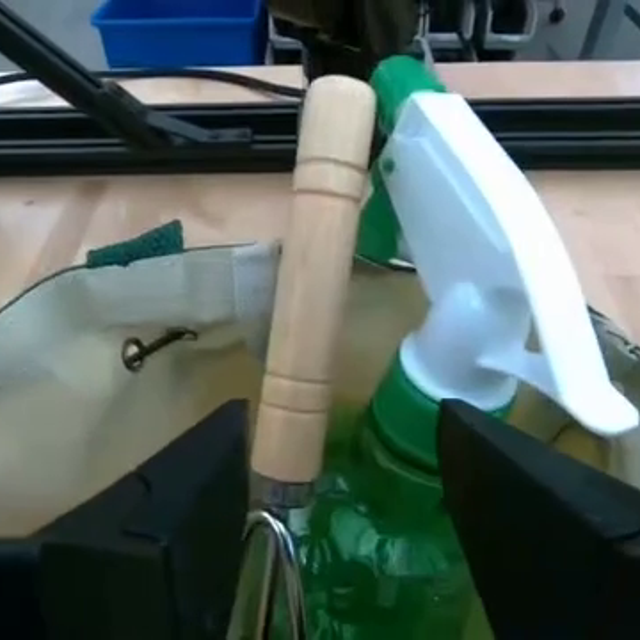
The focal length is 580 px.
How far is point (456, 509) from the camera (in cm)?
9.6
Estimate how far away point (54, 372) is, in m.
0.145
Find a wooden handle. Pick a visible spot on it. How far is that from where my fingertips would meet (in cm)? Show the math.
Where the fingertips would meet: pixel (340, 421), depth ~ 10.9 cm
Wooden handle: pixel (336, 132), depth ~ 13.4 cm
Forward = object depth - fingertip depth = 13.4 - 10.9 = 2.5 cm
Right of the fingertips ~ 0.2 cm
Down from the fingertips ~ -6.3 cm
Total distance = sqrt(forward**2 + right**2 + down**2) = sqrt(2.5**2 + 0.2**2 + (-6.3)**2) = 6.8 cm
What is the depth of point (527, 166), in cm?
41.8
